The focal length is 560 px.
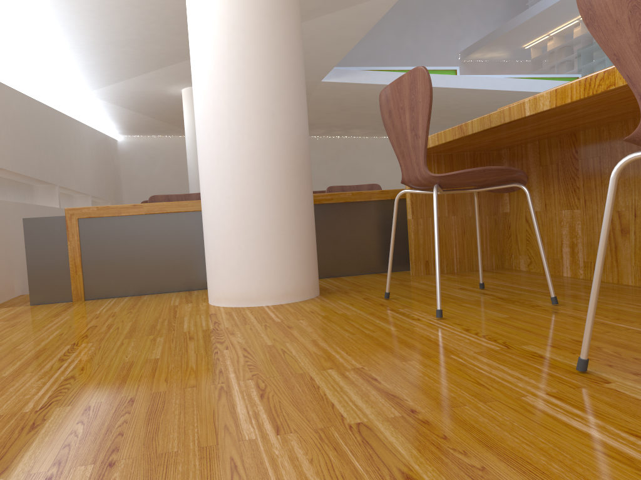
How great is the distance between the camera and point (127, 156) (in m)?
12.8

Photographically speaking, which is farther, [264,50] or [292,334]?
[264,50]

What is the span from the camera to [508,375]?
0.98m

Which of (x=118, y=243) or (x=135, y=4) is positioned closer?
(x=118, y=243)

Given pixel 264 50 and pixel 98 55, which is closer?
pixel 264 50

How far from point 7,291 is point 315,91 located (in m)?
6.64

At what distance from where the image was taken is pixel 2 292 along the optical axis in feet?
14.0

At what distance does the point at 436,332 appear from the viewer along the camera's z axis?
135cm

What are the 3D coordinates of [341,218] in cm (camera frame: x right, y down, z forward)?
(10, -11, 270)

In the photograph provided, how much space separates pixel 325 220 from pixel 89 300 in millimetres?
1131

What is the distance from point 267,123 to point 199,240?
2.71ft

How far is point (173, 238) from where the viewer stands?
252 cm

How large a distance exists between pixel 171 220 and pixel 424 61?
13.2 m

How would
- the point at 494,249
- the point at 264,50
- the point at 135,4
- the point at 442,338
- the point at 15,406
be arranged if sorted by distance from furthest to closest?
1. the point at 135,4
2. the point at 494,249
3. the point at 264,50
4. the point at 442,338
5. the point at 15,406

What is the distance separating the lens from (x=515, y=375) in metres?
0.97

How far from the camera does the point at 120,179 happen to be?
41.3 ft

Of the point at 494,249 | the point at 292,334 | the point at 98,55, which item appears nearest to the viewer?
the point at 292,334

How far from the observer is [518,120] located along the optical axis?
1683 millimetres

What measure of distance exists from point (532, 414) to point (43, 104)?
638 centimetres

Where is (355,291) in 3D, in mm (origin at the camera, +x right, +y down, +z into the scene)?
(137, 200, 2154)

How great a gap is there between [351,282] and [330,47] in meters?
5.96

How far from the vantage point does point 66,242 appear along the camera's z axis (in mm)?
2417

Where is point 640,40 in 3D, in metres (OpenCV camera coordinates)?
(0.46, -0.29, 0.81)
